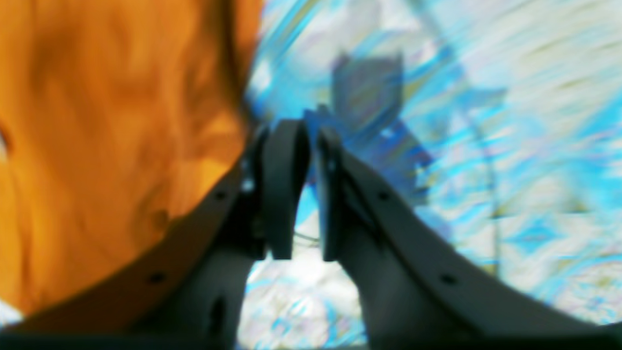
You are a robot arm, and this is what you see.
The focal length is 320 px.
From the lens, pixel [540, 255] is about 243 mm away.
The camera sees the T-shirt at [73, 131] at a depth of 189 mm.
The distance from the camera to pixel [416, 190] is 216 mm.
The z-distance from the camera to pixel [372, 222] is 78 mm.
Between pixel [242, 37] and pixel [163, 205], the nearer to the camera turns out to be pixel [242, 37].
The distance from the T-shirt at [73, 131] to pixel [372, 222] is 200 mm.
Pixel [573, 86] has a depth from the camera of 196 mm.
